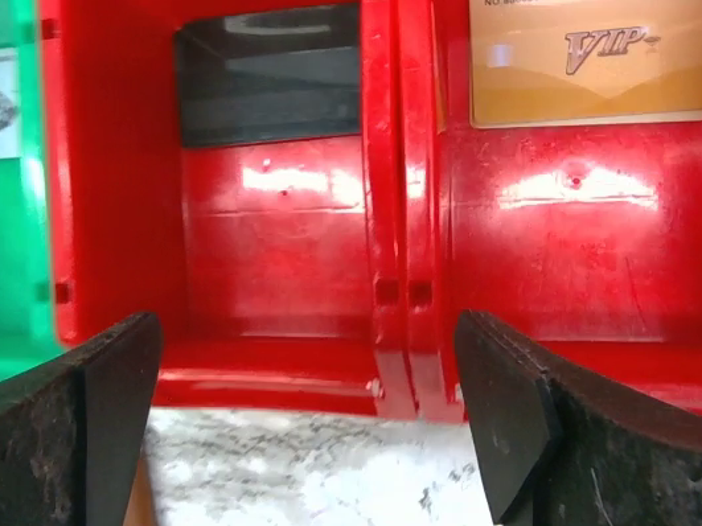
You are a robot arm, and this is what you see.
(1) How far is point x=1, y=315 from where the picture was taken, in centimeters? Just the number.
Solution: 29.0
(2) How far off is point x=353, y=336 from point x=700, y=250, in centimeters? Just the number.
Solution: 14.0
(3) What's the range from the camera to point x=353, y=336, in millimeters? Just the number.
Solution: 252
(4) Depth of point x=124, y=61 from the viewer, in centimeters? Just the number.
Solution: 21.5
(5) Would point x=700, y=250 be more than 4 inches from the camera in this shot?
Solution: Yes
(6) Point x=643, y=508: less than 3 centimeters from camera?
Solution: No
